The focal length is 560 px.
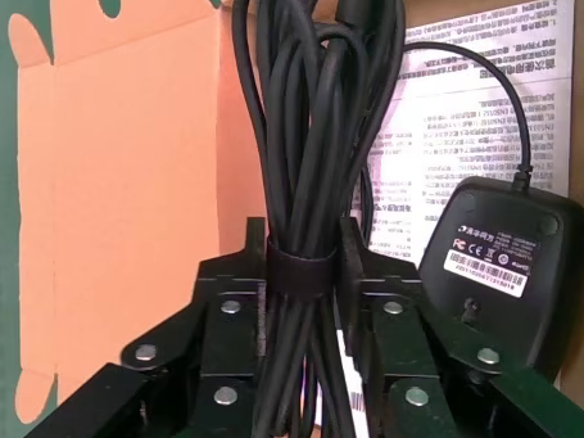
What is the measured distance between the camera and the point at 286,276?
0.151 meters

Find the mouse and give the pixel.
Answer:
[502,271]

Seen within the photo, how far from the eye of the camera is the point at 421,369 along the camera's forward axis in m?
0.100

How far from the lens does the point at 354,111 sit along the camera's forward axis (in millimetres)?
143

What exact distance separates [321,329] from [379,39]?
0.260 feet

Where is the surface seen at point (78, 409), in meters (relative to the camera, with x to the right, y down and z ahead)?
(-0.035, 0.031, 0.090)

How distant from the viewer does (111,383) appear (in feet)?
0.317

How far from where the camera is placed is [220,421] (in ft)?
0.283

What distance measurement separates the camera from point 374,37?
0.144 metres

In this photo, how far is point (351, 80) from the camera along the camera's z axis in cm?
14.2

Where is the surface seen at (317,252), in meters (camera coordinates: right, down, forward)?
(0.007, 0.009, 0.151)

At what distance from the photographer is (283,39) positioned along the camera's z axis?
0.142 metres

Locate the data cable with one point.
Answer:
(307, 143)

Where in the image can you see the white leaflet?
[474,104]

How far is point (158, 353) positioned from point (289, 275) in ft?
0.172
